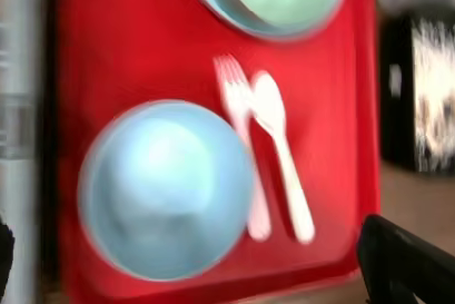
Question: Gripper pointing at the red tray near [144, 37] with under 0.02 m of offset from its axis? Yes or no?
Answer: no

Question: Does the white utensil handle near [302, 221] lie closer than 0.5 m to the tips of the claw? Yes or no?
Answer: yes

Question: How far must the end effector move forward until its tips are level with the red tray?
Answer: 0.213 m

